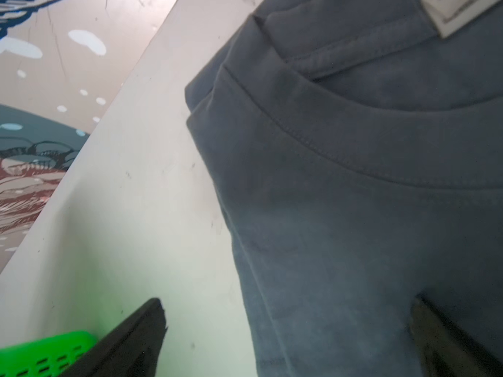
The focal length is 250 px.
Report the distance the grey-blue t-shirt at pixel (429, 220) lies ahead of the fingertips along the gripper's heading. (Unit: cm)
1.3
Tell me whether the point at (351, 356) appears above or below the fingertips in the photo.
below
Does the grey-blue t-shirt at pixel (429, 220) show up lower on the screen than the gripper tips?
no
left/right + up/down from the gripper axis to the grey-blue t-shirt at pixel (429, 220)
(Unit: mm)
53 to the right, 31 up
